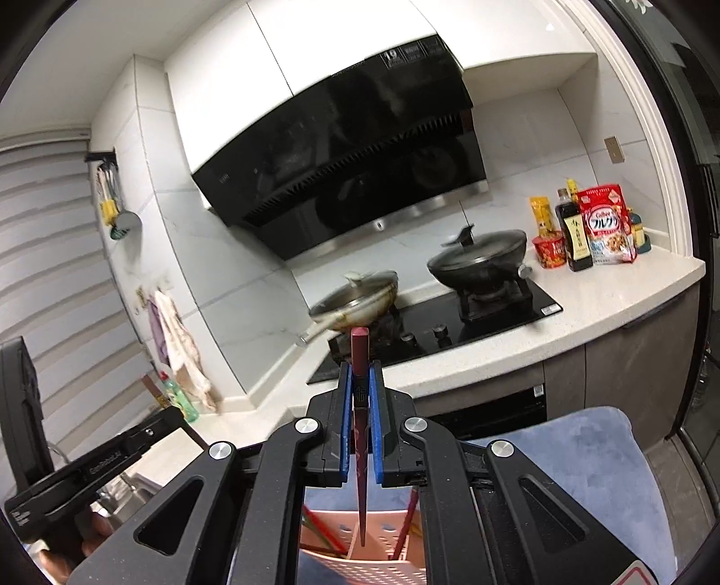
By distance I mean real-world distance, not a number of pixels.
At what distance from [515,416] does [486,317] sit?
28.8cm

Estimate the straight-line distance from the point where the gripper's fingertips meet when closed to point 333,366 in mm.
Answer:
766

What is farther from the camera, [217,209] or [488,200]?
[488,200]

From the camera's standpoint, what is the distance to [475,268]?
67.8 centimetres

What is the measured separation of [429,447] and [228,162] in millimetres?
941

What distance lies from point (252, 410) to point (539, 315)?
0.87 meters

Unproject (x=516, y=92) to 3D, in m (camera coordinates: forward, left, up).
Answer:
(0.735, -0.608, 0.825)

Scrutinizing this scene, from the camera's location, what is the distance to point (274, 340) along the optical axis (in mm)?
1003

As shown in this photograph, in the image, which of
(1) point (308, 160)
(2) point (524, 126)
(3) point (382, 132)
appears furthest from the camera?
(2) point (524, 126)

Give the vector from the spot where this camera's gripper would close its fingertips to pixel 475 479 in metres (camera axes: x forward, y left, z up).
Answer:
(-0.069, -0.030, -0.012)

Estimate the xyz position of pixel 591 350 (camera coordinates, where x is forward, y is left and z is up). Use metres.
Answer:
(0.491, -0.547, -0.113)

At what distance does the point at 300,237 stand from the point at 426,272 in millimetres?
527

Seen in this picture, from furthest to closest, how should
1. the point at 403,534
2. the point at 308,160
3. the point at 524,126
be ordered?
the point at 524,126 → the point at 308,160 → the point at 403,534

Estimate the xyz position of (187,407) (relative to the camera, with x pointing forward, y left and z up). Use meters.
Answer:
(0.865, 0.666, -0.399)

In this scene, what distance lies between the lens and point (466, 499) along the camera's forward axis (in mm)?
47

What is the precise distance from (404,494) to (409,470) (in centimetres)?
43.6

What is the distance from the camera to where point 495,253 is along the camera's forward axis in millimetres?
647

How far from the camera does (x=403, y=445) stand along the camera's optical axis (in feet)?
0.24

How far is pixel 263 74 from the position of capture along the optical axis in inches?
24.17

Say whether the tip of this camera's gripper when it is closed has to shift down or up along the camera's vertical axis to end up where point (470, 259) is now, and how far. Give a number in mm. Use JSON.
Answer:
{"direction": "up", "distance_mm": 148}

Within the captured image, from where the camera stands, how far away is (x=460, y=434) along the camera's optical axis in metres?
0.64

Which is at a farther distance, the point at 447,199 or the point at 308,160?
the point at 447,199

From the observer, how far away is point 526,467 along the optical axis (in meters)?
0.05

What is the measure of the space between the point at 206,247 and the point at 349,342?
58.5cm

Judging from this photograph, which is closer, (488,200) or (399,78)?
(399,78)

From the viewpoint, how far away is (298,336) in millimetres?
1153

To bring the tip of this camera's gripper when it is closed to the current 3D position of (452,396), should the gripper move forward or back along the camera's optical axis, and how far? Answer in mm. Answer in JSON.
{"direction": "forward", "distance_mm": 480}
